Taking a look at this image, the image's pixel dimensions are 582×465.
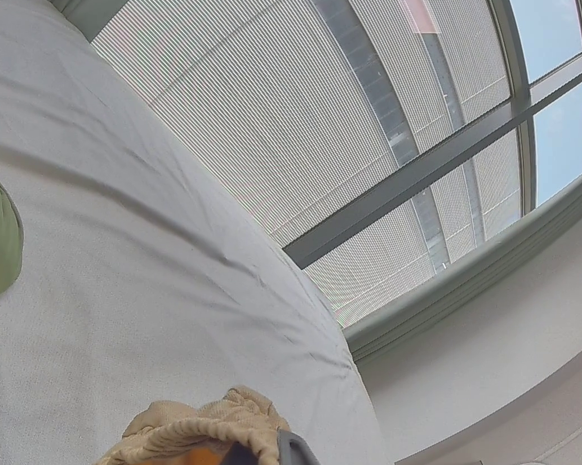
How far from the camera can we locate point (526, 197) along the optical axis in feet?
5.690

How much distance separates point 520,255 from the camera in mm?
1799

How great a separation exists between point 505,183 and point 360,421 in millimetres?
1681

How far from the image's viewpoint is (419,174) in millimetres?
1452

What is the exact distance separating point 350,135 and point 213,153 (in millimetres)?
631

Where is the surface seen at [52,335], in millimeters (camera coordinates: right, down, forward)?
(-224, 90, 208)

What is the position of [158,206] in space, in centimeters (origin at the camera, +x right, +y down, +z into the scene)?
(-26.3, -5.8, 55.2)

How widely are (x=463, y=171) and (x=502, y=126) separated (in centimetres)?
32.7

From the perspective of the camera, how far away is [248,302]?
0.663 metres

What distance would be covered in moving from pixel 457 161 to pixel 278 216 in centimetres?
97.4

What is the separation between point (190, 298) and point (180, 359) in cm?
13.1

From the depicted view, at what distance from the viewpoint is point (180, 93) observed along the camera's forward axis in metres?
1.055

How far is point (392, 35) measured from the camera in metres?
1.146

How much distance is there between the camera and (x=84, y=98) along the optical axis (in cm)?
52.9

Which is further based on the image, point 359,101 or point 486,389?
point 486,389

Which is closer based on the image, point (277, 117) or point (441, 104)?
point (277, 117)

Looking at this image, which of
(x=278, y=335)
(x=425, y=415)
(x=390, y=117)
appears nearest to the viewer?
(x=278, y=335)

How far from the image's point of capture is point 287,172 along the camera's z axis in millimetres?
1377

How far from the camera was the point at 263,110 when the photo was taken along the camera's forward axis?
119.4 centimetres

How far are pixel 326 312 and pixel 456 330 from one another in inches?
43.34

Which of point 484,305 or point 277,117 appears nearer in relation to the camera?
point 277,117

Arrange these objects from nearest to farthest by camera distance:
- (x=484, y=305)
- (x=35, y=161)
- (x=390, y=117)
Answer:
(x=35, y=161) → (x=390, y=117) → (x=484, y=305)

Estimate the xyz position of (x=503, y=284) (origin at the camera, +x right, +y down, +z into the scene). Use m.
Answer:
(1.566, 0.320, 1.863)
